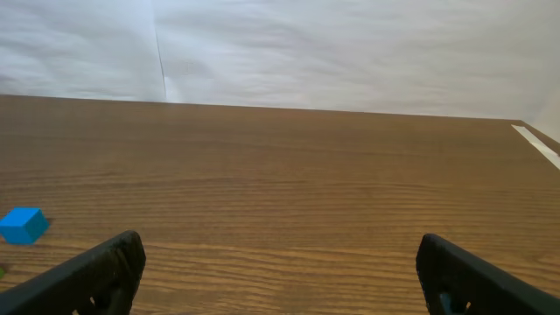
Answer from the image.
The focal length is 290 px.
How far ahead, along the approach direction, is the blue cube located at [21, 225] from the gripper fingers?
0.144 metres.
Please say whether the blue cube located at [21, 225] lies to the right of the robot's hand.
No.
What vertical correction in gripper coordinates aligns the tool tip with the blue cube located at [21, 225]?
Down: 0.120 metres.
